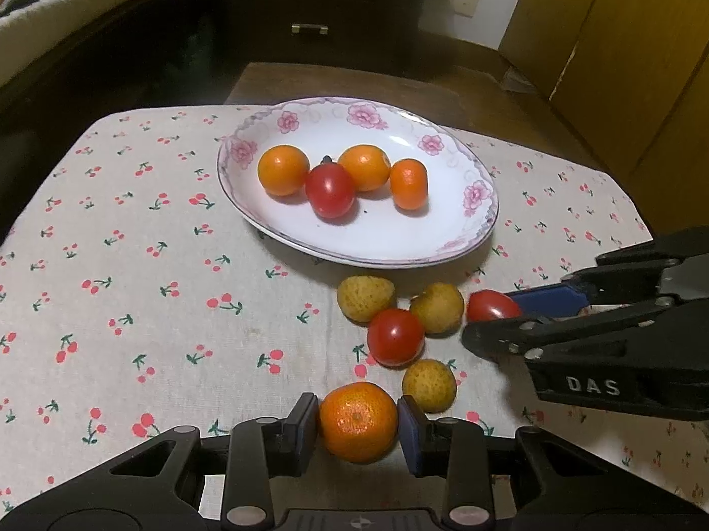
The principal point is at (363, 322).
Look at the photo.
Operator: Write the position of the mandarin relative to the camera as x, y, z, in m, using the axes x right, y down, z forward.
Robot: (-0.001, 0.040, 0.138)
